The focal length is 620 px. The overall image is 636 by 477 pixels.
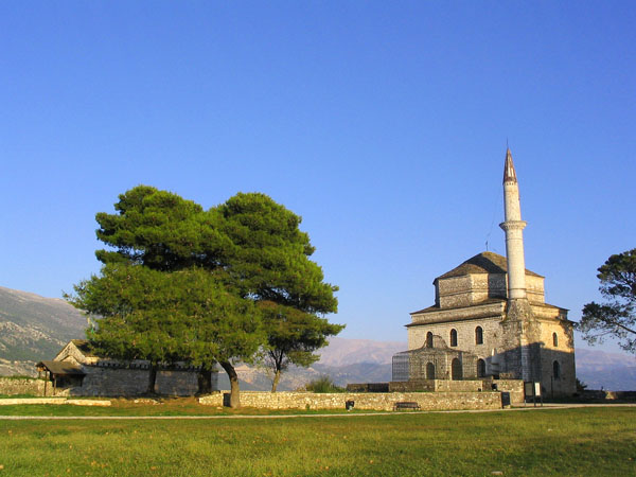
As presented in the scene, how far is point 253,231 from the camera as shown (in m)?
33.1

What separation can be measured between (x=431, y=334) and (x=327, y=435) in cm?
3705

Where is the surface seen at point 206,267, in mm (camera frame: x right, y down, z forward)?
(-6033, 1573, 33312)

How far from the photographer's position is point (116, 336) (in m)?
27.8

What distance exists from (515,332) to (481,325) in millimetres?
3144

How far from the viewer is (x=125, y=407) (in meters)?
28.2

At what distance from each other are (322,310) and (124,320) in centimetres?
1105

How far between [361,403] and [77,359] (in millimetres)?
22975

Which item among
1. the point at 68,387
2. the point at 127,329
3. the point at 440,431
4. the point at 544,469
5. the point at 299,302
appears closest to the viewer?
the point at 544,469

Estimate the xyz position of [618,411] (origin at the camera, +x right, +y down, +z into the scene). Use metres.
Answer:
(12.70, 7.32, 26.09)

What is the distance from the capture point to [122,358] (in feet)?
96.9

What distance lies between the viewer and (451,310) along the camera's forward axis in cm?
5150

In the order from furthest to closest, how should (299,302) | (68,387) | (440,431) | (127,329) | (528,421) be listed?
(68,387) → (299,302) → (127,329) → (528,421) → (440,431)

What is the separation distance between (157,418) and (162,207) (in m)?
13.0

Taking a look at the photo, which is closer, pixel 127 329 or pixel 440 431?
pixel 440 431

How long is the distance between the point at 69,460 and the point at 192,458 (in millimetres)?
2455

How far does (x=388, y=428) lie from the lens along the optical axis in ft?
62.1

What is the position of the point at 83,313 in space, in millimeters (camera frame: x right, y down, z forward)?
(-11443, 3642, 30094)

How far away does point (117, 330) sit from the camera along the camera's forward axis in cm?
2834

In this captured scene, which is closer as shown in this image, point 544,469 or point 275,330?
point 544,469

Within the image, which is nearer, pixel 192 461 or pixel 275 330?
pixel 192 461

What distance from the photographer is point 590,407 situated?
31.3 m

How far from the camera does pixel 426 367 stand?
4800 centimetres
